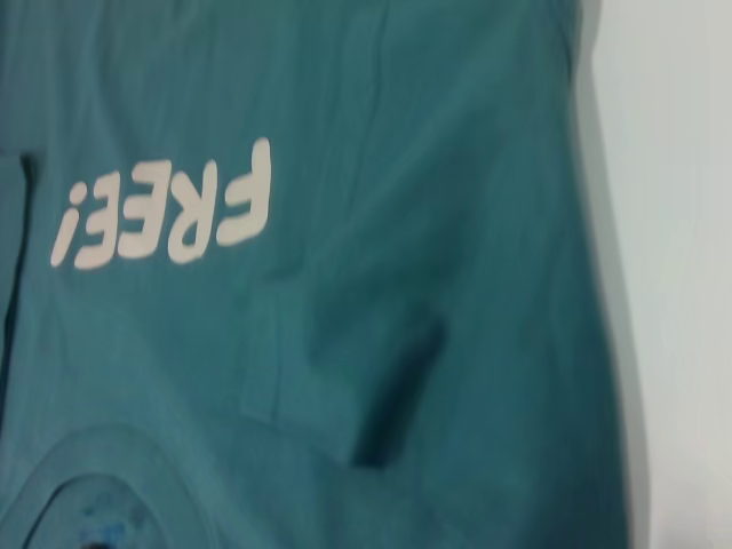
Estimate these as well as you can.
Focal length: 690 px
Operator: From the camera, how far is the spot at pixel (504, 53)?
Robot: Roughly 25.1 cm.
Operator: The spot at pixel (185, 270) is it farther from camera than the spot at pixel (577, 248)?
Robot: Yes.
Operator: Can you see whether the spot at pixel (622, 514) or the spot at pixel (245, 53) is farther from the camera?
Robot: The farther one is the spot at pixel (245, 53).
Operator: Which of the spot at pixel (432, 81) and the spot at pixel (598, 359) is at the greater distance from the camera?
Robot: The spot at pixel (432, 81), by depth.
